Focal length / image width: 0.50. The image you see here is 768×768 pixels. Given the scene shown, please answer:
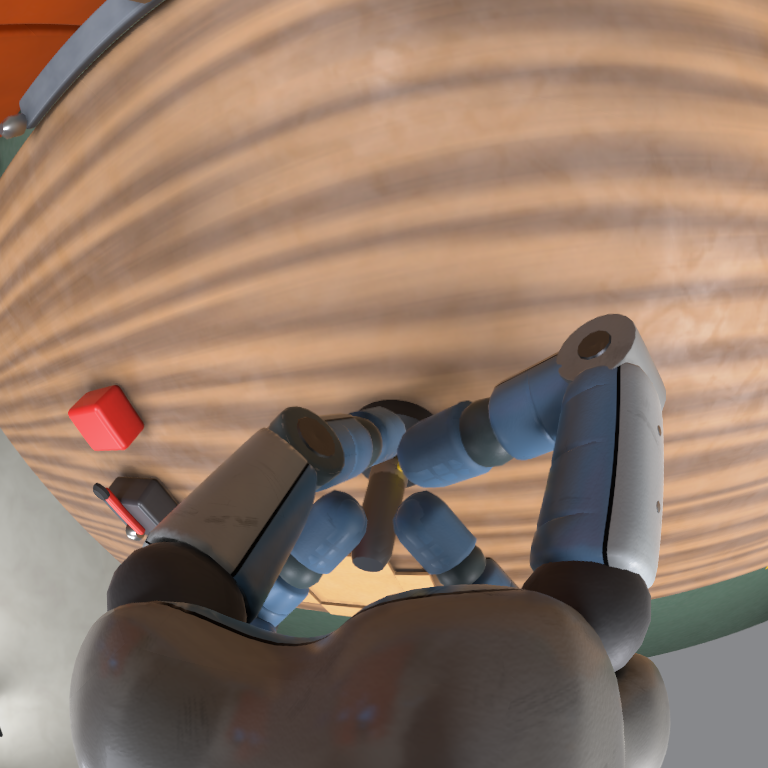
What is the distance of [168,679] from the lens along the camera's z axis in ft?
0.089

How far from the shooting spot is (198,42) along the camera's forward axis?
0.564 ft

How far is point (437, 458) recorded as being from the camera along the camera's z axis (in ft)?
0.336

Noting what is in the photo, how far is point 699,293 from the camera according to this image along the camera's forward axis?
21.4cm

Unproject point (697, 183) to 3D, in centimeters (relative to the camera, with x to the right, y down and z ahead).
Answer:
(21.1, -13.5, 17.2)

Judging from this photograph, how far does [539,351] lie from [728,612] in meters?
4.425

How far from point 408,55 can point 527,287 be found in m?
0.173

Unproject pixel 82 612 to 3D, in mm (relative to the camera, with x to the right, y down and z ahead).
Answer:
(-2732, 2070, 2273)

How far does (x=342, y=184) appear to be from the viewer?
0.748 ft

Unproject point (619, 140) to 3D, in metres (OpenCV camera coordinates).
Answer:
(0.147, -0.152, 0.174)

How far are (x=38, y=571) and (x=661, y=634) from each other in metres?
5.699

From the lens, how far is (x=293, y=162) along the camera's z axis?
223 mm

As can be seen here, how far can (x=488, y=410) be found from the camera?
95 mm

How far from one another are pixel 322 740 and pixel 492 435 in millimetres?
80

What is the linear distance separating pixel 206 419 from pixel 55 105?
377 mm

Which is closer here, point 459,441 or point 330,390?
point 459,441

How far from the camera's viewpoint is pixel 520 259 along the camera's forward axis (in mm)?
236

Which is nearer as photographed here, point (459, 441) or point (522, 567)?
point (459, 441)

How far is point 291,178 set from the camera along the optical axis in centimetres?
23.0

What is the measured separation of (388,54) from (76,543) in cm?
393.9

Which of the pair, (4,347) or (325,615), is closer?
(4,347)

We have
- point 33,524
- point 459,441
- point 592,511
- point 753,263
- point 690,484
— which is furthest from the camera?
point 33,524

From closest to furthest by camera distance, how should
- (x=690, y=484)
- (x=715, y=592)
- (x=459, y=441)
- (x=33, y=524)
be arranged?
(x=459, y=441) → (x=690, y=484) → (x=715, y=592) → (x=33, y=524)
